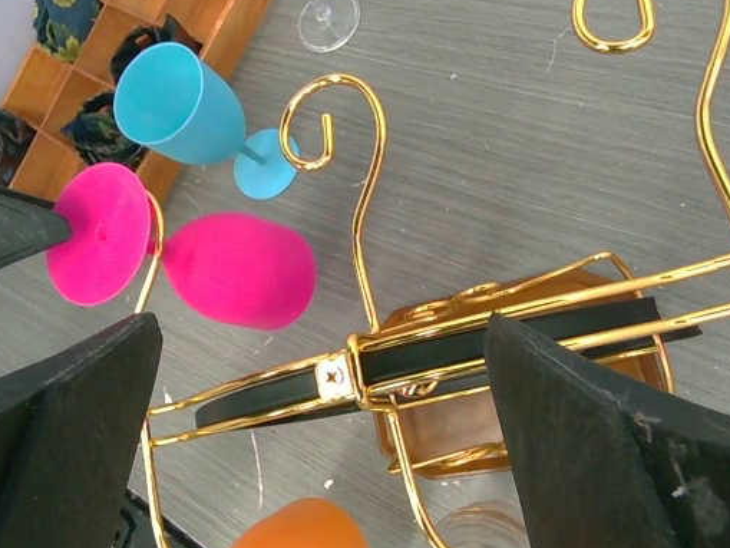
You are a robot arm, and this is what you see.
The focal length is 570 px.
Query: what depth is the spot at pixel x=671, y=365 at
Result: 42 centimetres
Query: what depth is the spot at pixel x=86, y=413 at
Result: 10 centimetres
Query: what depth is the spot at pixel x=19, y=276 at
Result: 66 centimetres
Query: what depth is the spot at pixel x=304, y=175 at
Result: 55 centimetres
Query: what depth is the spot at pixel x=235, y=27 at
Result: 57 centimetres
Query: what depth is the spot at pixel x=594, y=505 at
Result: 9 centimetres
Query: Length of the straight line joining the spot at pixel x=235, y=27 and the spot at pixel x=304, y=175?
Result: 18 centimetres
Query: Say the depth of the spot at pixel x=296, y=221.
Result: 54 centimetres
